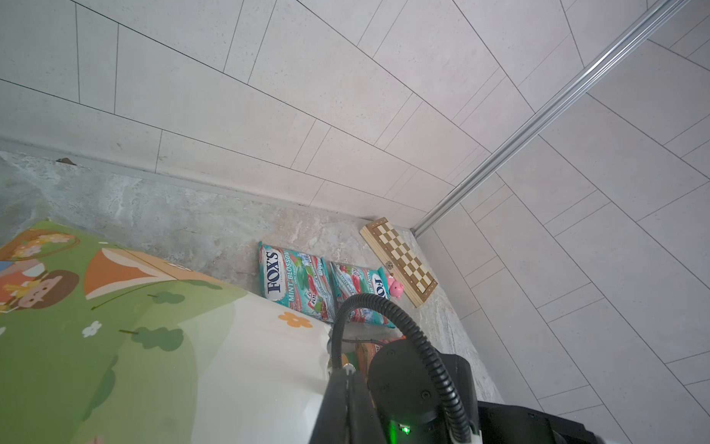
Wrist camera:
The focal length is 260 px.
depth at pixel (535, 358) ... 0.683 m
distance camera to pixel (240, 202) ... 0.508 m
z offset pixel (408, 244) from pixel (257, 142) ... 0.350 m
